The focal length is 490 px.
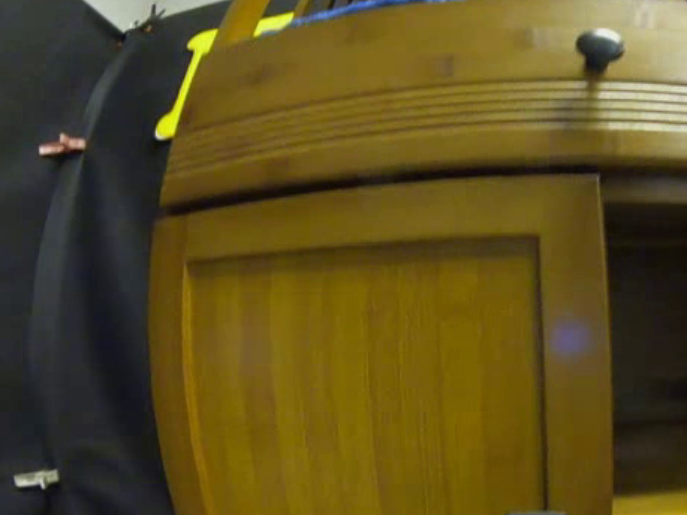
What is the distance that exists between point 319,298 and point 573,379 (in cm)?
14.2

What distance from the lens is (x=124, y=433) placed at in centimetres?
79.8

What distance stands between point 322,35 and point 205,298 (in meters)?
0.208

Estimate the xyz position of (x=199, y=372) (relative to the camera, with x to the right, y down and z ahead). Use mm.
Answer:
(-94, 74, 285)

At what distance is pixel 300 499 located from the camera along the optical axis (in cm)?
24.8

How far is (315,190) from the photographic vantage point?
0.923ft

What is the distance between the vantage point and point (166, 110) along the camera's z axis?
0.910 metres

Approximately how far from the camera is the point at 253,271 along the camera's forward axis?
11.06 inches

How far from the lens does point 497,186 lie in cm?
23.5

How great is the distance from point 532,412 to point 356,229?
0.141 meters

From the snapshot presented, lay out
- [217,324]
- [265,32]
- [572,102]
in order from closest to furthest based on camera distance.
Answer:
[572,102]
[217,324]
[265,32]

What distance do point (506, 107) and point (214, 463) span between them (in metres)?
0.292

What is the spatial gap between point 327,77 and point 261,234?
118mm

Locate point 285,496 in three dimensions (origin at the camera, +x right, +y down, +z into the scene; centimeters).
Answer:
(-4.5, 15.3, 25.2)

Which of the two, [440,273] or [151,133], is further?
[151,133]

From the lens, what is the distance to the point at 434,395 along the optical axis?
9.02 inches

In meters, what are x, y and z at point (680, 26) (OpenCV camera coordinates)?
(0.183, -0.179, 0.213)

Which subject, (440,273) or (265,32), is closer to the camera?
(440,273)

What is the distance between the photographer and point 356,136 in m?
0.272

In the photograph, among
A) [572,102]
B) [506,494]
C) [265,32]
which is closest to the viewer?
[506,494]

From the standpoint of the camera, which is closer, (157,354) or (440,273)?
(440,273)

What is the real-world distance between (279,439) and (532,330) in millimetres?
159

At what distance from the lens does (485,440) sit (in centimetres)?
21.5
